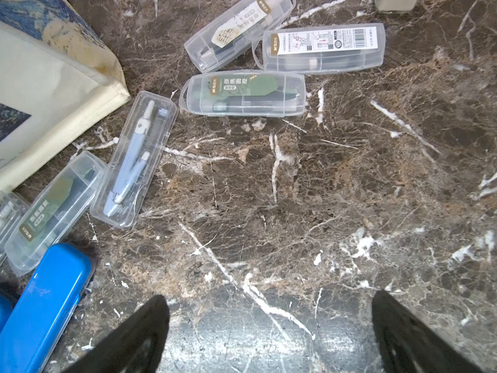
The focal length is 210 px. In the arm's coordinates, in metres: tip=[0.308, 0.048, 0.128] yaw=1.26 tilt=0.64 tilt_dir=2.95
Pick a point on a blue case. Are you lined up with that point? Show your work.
Blue case: at (45, 307)
Spot straight below the gripper: (279, 261)
Error right in the image ≈ -0.231 m
Error up in the image ≈ -0.044 m
Image right, in the arm's axes = (cos(yaw), sin(yaw)) = (cos(1.26), sin(1.26)) = (0.306, 0.952)
Image up, in the arm's axes = (-sin(yaw), cos(yaw)) = (-0.952, 0.306)
Move = error right * image right + error up * image up = -0.231 * (0.306, 0.952) + (-0.044) * (-0.952, 0.306) = (-0.029, -0.233) m
New position = tip + move = (0.308, 0.048) + (-0.029, -0.233) = (0.279, -0.185) m
Length of the move = sqrt((-0.029)^2 + (-0.233)^2) = 0.235 m
Lined up (within 0.02 m)? 0.235 >= 0.02, so no
